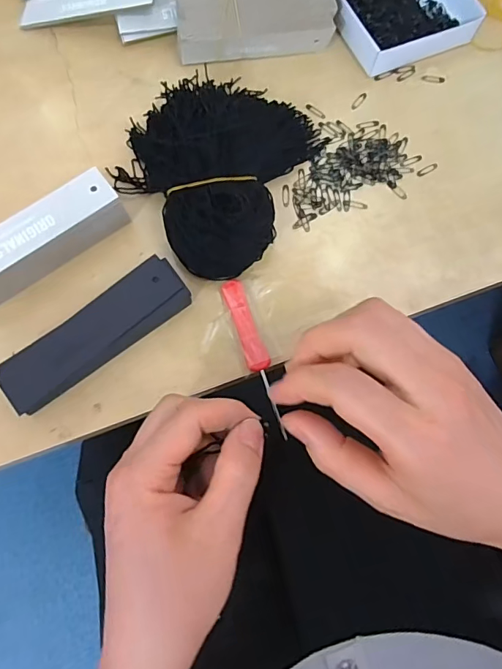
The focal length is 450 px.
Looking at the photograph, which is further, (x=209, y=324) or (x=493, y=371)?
(x=493, y=371)

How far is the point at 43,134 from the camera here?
341 mm

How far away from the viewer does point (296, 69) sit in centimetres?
36.9

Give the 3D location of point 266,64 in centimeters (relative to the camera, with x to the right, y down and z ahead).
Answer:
(1.4, -23.6, 36.7)

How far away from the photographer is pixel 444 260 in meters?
0.329

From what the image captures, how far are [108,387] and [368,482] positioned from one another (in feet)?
0.564

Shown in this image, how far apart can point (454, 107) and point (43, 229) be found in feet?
1.127

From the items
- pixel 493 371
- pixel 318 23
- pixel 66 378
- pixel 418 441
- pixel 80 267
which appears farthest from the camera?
pixel 493 371

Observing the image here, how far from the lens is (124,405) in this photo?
0.301 meters

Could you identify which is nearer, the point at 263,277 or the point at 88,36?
the point at 263,277

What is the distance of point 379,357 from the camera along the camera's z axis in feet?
0.668

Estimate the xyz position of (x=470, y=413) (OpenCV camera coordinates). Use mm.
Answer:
(94, 33, 202)

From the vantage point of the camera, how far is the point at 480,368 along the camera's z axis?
106.6 centimetres

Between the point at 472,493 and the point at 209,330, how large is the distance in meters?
0.177

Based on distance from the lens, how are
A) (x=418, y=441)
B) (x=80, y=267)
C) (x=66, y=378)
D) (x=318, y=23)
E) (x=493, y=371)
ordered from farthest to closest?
1. (x=493, y=371)
2. (x=318, y=23)
3. (x=80, y=267)
4. (x=66, y=378)
5. (x=418, y=441)

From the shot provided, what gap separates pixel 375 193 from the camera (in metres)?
0.340

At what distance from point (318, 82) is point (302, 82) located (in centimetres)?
1.4

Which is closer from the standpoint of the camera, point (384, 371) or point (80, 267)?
point (384, 371)

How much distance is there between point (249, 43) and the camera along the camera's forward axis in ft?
1.127

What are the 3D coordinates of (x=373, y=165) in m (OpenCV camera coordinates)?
(0.097, -0.136, 0.347)

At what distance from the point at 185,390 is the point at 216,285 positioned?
0.075m

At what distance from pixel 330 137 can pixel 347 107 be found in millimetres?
37

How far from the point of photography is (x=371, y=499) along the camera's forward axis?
223mm
